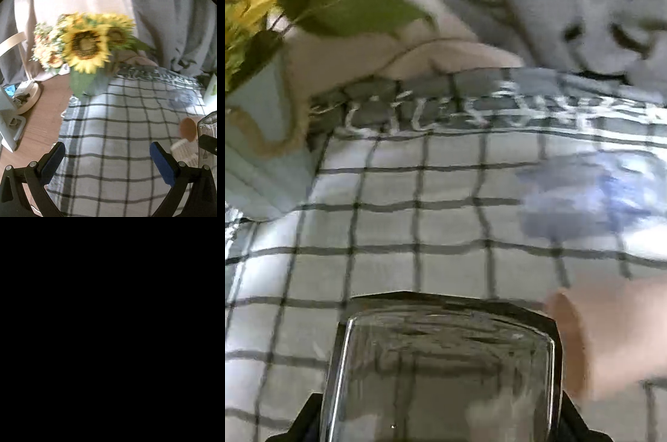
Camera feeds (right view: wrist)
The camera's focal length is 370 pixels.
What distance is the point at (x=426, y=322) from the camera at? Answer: 9.1 cm.
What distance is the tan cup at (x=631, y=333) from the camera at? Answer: 18.1 cm.
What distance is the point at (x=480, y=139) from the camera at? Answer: 38.6 cm.
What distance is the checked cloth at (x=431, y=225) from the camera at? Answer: 32.6 cm.
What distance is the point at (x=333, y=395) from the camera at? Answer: 8.3 cm.
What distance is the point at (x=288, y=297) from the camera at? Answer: 29.7 cm.
